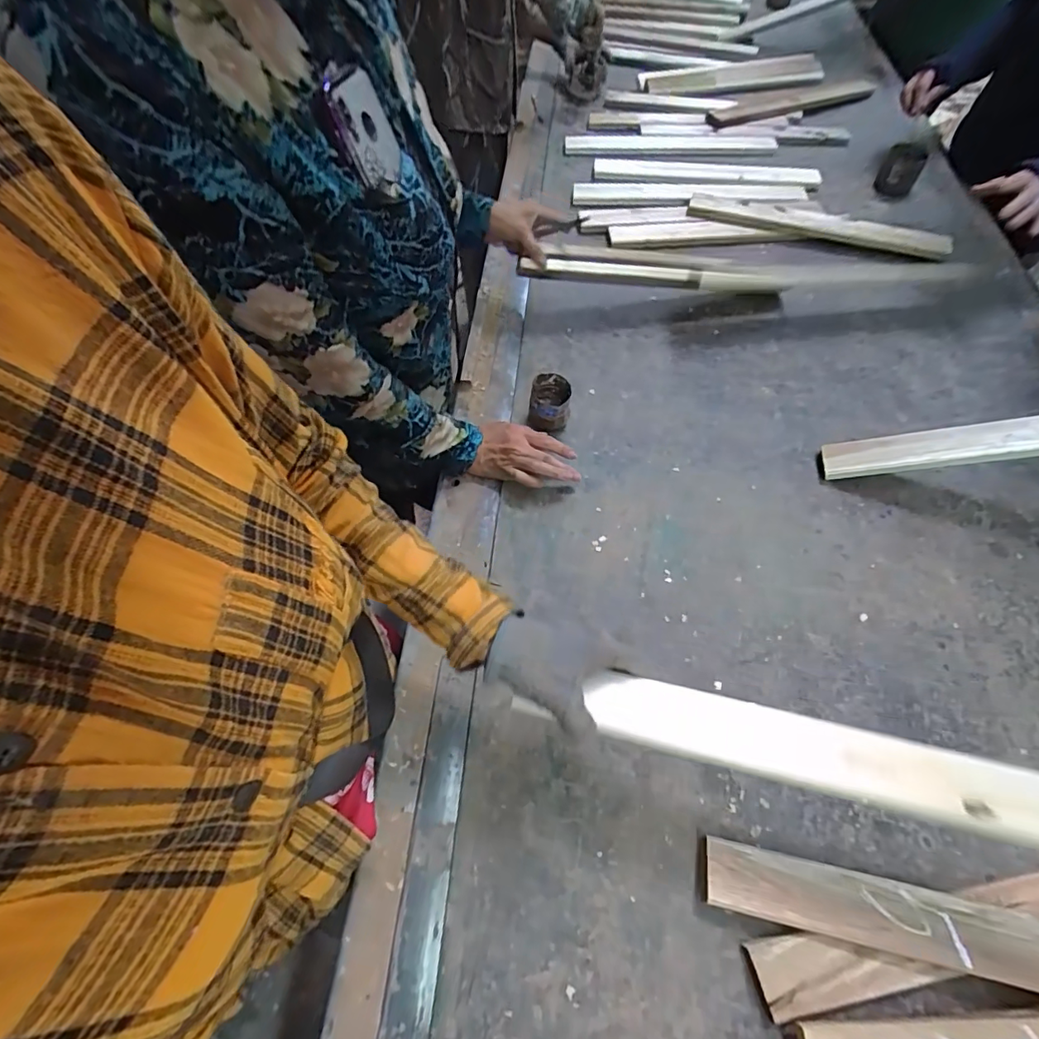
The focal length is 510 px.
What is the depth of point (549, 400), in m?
0.678
